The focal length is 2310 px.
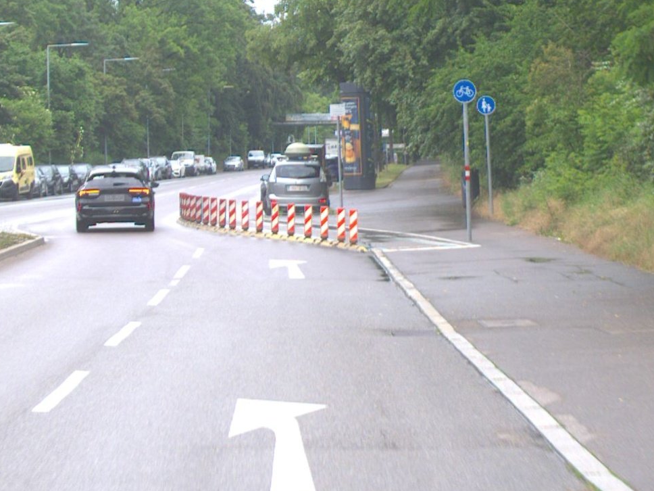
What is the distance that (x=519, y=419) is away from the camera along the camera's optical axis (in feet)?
48.8

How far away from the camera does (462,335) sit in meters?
23.2

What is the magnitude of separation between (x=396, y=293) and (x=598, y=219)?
10277 mm

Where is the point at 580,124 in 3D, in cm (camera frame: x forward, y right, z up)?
(4529, 495, 235)

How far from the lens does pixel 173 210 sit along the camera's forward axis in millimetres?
51034

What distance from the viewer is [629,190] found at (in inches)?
1594

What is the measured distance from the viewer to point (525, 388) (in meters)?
16.8

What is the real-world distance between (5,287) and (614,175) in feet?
55.2

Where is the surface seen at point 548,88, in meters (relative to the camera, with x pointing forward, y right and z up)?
(49.40, 4.71, 3.31)

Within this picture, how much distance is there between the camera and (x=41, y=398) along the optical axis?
16.3 m

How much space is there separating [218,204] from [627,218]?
18.5 meters

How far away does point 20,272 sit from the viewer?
34290mm

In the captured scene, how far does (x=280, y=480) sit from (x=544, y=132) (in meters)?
41.6

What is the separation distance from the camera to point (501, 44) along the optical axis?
5401 cm

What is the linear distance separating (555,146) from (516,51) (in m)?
8.30

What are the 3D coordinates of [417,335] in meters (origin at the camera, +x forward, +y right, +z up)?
(23.51, 0.91, -0.90)

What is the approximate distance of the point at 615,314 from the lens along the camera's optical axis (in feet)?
80.1
